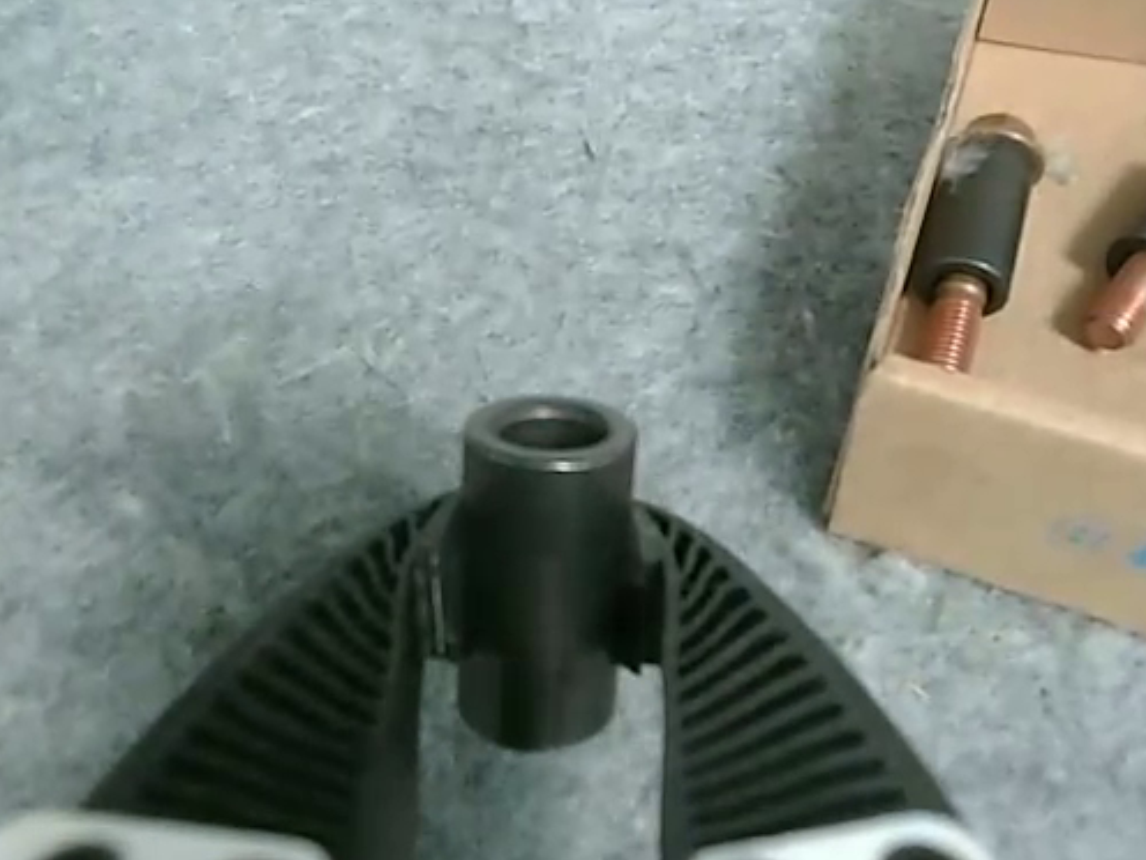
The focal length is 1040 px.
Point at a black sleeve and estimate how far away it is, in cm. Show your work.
Location: (541, 606)
Endpoints: (538, 396), (538, 747)
Size in pixels = 747 - 396 = 351 px
Real size: about 4.0 cm
Depth = focal length * real size / size in pixels = 1040 * 4.0 / 351 = 11.9 cm
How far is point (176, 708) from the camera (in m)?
0.087
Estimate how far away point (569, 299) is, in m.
0.223
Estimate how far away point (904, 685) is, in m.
0.170
